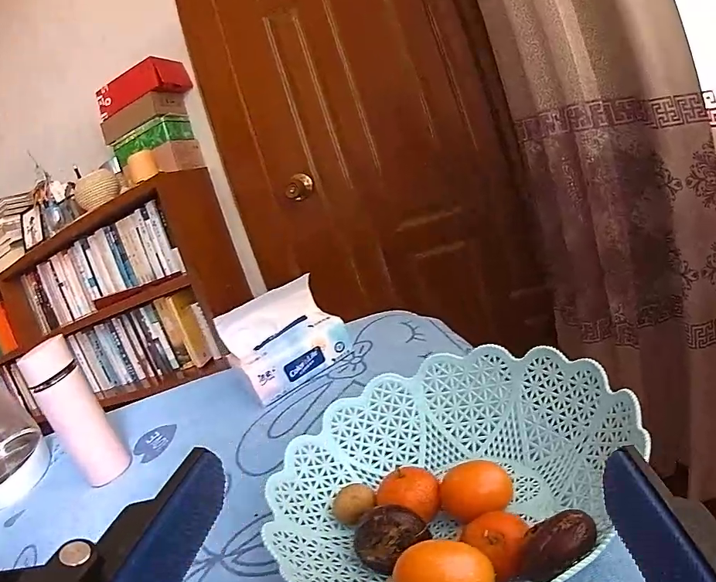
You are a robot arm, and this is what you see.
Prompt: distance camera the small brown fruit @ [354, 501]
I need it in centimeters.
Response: 26cm.

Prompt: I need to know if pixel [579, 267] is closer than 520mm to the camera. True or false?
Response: False.

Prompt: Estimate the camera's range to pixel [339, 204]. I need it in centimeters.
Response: 126cm.

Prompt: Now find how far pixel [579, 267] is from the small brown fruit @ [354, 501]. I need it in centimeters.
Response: 71cm.

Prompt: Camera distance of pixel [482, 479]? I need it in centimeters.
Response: 24cm.

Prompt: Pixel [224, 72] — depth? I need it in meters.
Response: 1.20m.

